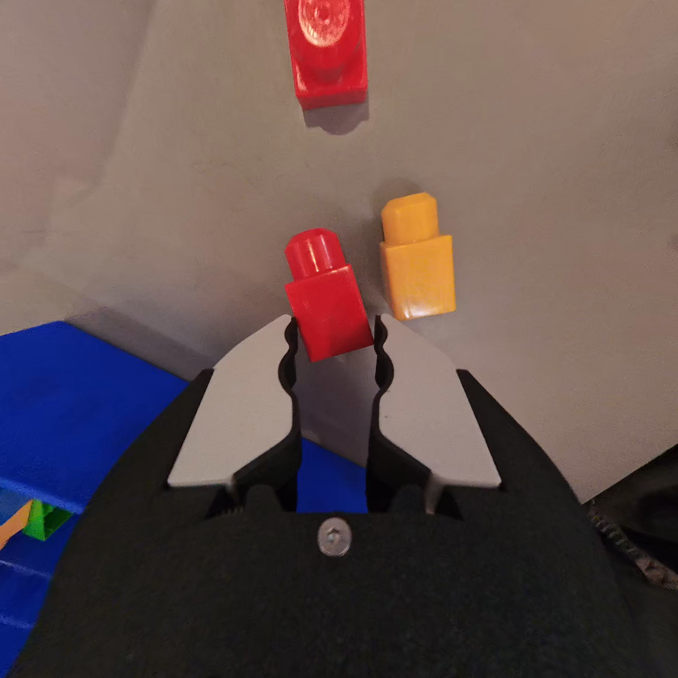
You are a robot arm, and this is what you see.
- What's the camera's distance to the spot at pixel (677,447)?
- I'd say 26.9 centimetres.
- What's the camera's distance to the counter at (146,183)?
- I'd say 15.5 centimetres.
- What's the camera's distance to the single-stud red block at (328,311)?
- I'd say 12.8 centimetres.
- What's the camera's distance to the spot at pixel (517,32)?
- I'd say 12.7 centimetres.
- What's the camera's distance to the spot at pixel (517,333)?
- I'd say 18.5 centimetres.
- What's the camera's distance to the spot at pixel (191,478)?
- I'd say 6.2 centimetres.
